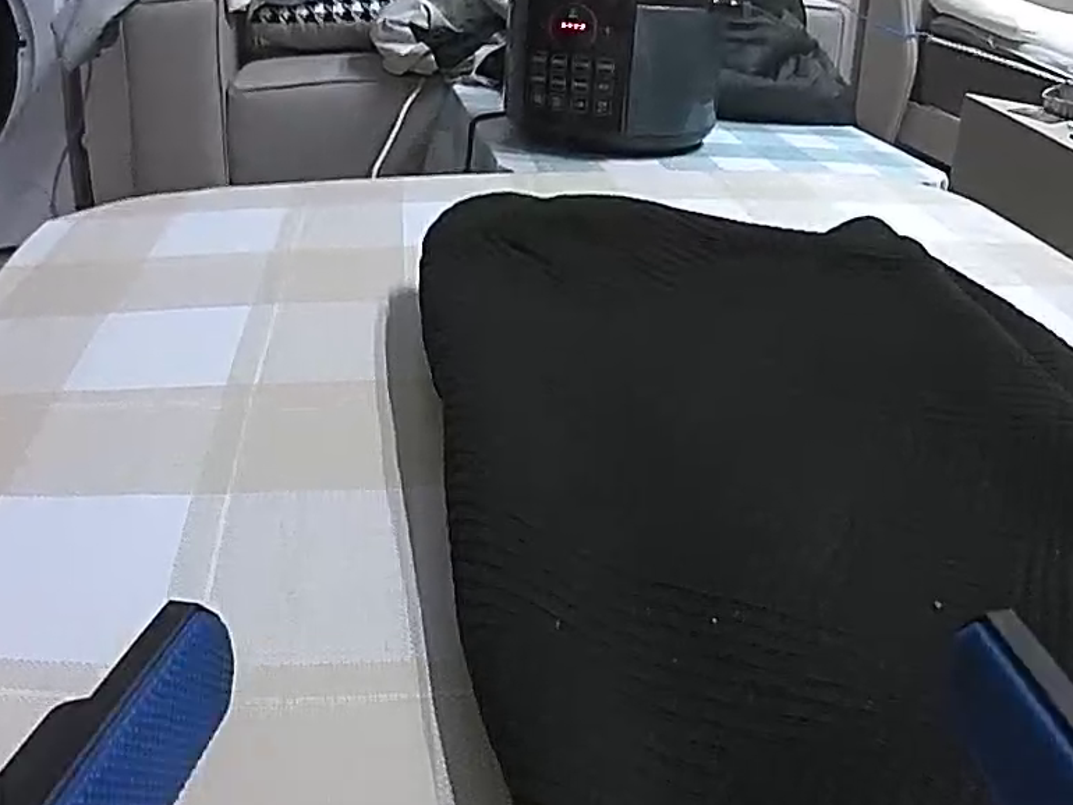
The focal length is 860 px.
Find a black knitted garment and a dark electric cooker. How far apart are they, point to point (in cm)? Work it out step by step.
Black knitted garment: pixel (793, 561), depth ≈ 24.3 cm
Dark electric cooker: pixel (612, 60), depth ≈ 99.4 cm
Gap across the image ≈ 43.1 cm
Depth gap = 99.4 - 24.3 = 75.1 cm
Total distance = √(gap across the image² + depth gap²) = √(43.1² + 75.1²) = 86.6 cm
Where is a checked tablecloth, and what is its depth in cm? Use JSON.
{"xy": [82, 380], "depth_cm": 33.3}
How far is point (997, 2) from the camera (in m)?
2.335
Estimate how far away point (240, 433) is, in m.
0.308
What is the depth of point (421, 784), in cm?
18.6
